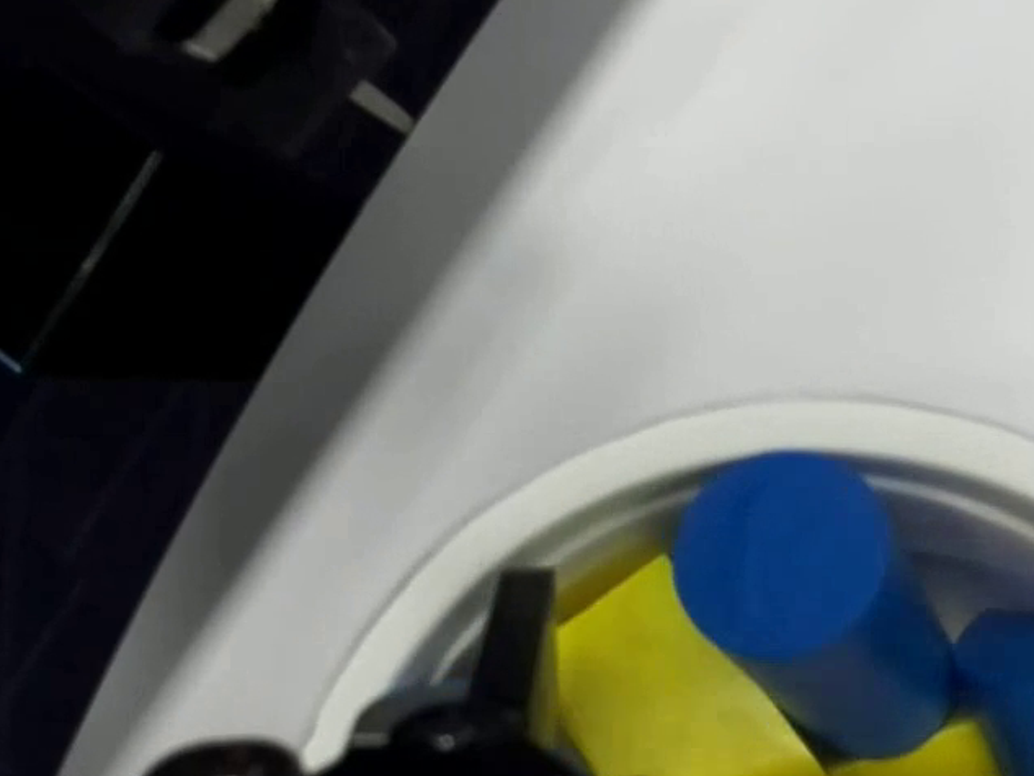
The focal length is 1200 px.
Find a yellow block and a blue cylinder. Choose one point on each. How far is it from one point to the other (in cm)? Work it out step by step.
Yellow block: pixel (672, 721), depth ≈ 18.7 cm
Blue cylinder: pixel (794, 577), depth ≈ 15.7 cm
Offset across the image ≈ 2.9 cm
Depth offset = 18.7 − 15.7 = 3.0 cm
Distance = √(offset across the image² + depth offset²) = √(2.9² + 3.0²) = 4.2 cm
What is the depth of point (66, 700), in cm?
102.0
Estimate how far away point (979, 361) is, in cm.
22.0
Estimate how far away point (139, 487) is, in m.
1.01
